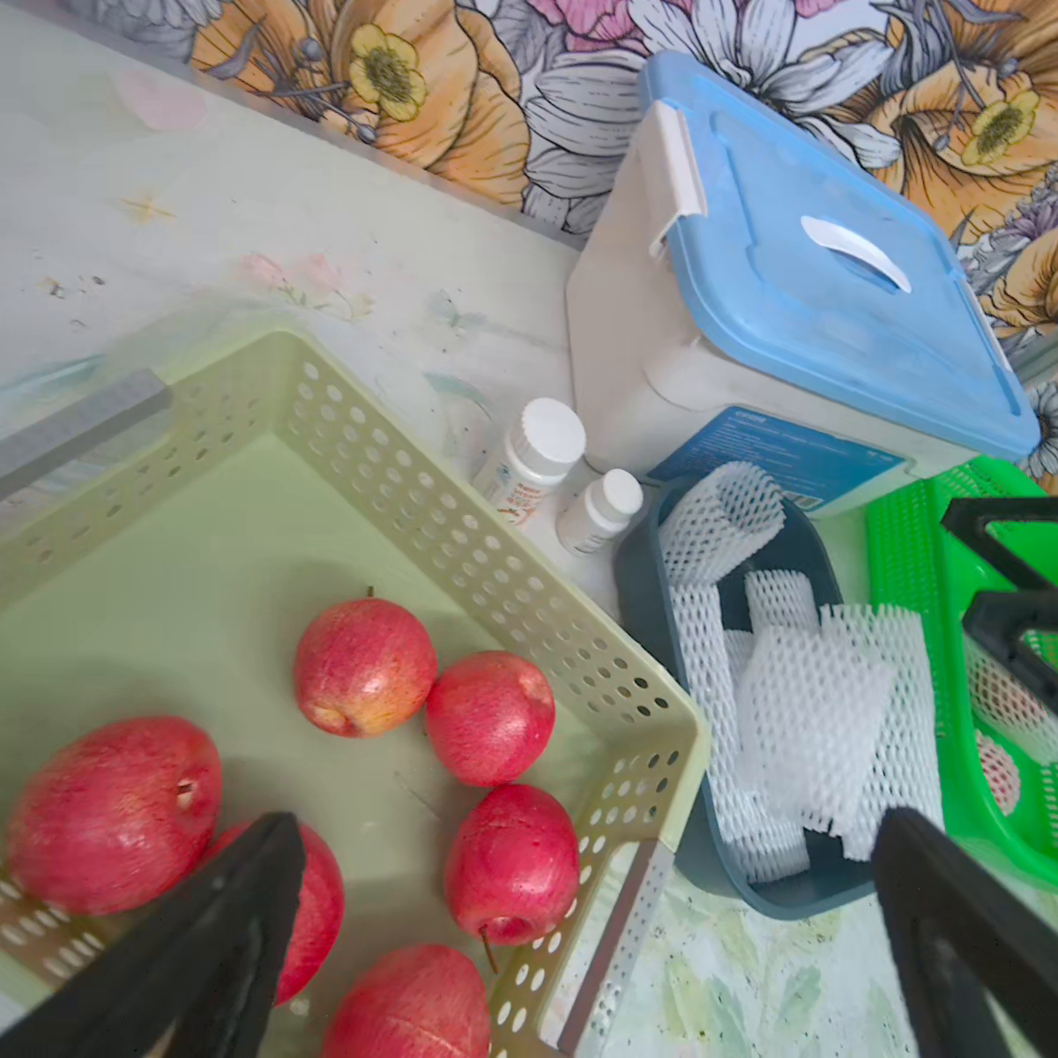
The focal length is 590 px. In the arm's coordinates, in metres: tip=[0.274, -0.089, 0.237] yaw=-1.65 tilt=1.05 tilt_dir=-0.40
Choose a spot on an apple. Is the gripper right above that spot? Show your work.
Apple: pixel (363, 651)
Where the gripper would land: (350, 856)
Gap right in the picture ≈ -0.018 m, after correcting for the viewing angle (in raw pixels, the point is right of the landing spot)
Gap up in the picture ≈ 0.073 m
Picture right, in the arm's axes = (cos(yaw), sin(yaw)) = (cos(-1.65), sin(-1.65)) = (-0.079, -0.997)
Picture up, in the arm's axes = (-sin(yaw), cos(yaw)) = (0.997, -0.079)
Move = gap right × picture right + gap up × picture up = -0.018 × (-0.079, -0.997) + 0.073 × (0.997, -0.079) = (0.074, 0.012) m
Goal = tip + move = (0.274, -0.089) + (0.074, 0.012) = (0.348, -0.077) m
Distance to move = √(0.074² + 0.012²) = 0.075 m
Lined up (within 0.02 m)? 0.075 ≥ 0.02, so no
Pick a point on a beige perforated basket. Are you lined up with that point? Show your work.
Beige perforated basket: pixel (129, 592)
Where the gripper would land: (350, 856)
Gap right in the picture ≈ -0.116 m
Gap up in the picture ≈ 0.099 m
Picture right, in the arm's axes = (cos(yaw), sin(yaw)) = (cos(-1.65), sin(-1.65)) = (-0.079, -0.997)
Picture up, in the arm's axes = (-sin(yaw), cos(yaw)) = (0.997, -0.079)
Move = gap right × picture right + gap up × picture up = -0.116 × (-0.079, -0.997) + 0.099 × (0.997, -0.079) = (0.108, 0.108) m
Goal = tip + move = (0.274, -0.089) + (0.108, 0.108) = (0.382, 0.019) m
Distance to move = √(0.108² + 0.108²) = 0.153 m
Lined up (within 0.02 m)? 0.153 ≥ 0.02, so no
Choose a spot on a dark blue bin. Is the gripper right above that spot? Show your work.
Dark blue bin: pixel (834, 883)
Where the gripper would land: (350, 856)
Gap right in the picture ≈ 0.255 m
Gap up in the picture ≈ -0.012 m
Picture right, in the arm's axes = (cos(yaw), sin(yaw)) = (cos(-1.65), sin(-1.65)) = (-0.079, -0.997)
Picture up, in the arm's axes = (-sin(yaw), cos(yaw)) = (0.997, -0.079)
Move = gap right × picture right + gap up × picture up = 0.255 × (-0.079, -0.997) + (-0.012) × (0.997, -0.079) = (-0.032, -0.253) m
Goal = tip + move = (0.274, -0.089) + (-0.032, -0.253) = (0.242, -0.342) m
Distance to move = √((-0.032)² + (-0.253)²) = 0.255 m
Lined up (within 0.02 m)? 0.255 ≥ 0.02, so no
